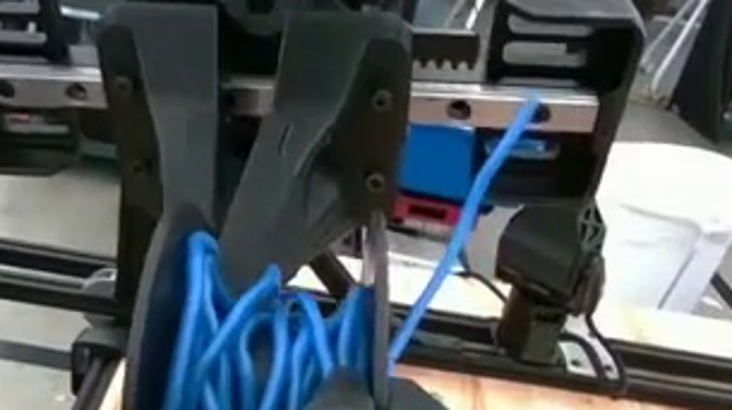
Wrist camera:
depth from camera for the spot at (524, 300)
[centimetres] 70.5 centimetres.
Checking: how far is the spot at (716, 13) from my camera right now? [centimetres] 440.9 centimetres.
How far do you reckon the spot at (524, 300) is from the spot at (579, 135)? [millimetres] 506 millimetres.
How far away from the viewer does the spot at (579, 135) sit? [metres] 0.218 metres.
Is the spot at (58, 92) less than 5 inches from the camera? No.
